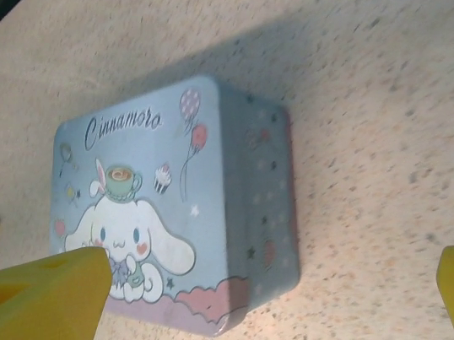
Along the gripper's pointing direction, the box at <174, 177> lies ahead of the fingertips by 8 cm.
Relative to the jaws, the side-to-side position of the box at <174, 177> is 5 cm left.
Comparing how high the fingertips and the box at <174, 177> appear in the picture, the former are lower.
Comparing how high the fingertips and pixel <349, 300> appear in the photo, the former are higher.
